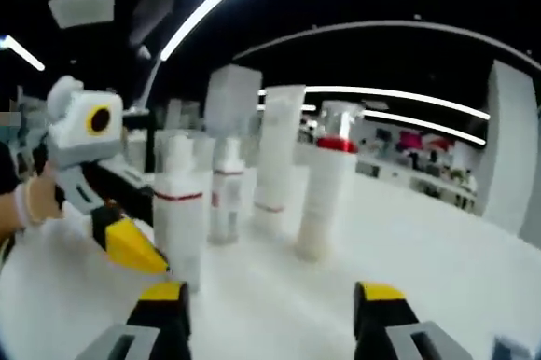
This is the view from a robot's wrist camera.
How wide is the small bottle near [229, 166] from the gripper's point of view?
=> 3.1 centimetres
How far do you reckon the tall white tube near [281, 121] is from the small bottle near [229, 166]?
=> 7.9 centimetres
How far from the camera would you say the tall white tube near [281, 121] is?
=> 21.4 centimetres
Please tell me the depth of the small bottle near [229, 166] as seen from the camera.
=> 19.1 centimetres
